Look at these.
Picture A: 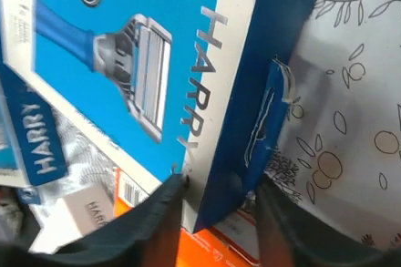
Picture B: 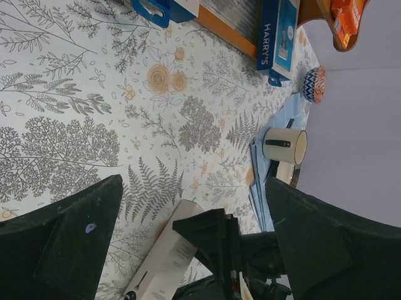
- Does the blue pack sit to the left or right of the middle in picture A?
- Left.
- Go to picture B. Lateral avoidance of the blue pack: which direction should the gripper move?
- Left.
